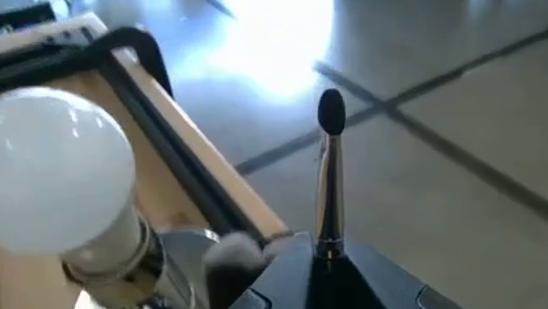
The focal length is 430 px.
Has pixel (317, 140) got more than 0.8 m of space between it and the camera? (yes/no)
yes
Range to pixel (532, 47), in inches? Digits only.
87
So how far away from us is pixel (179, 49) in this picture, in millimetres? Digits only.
2507
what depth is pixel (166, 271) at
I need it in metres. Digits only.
0.20
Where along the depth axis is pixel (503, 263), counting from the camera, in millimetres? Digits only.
1224
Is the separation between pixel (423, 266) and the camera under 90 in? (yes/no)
yes
